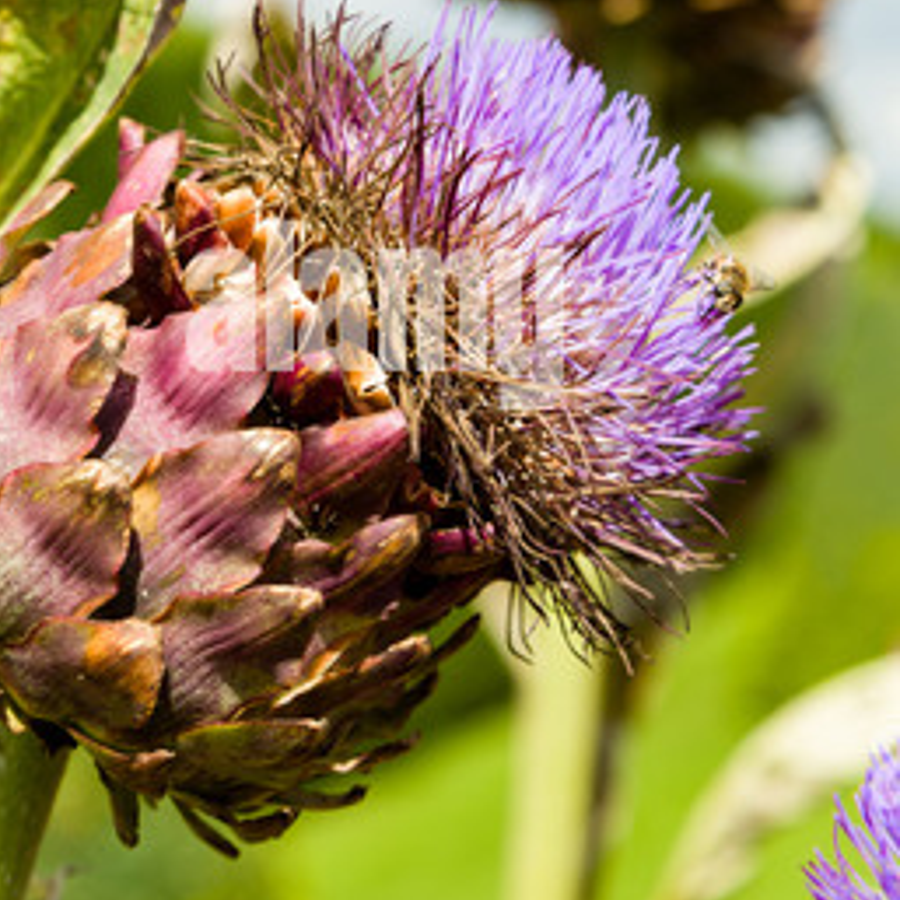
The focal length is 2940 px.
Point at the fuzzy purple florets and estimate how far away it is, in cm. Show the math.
Location: (569, 278)
Endpoints: (344, 19), (681, 565)
Size in the image = √((681 − 344)² + (565 − 19)²) = 642 px
Real size ≈ 6.9 cm
Depth = focal length × real size / size in the image = 2940 × 6.9 / 642 = 31.6 cm
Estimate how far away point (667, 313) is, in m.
0.317
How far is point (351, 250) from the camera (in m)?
0.318
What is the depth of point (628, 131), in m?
0.317
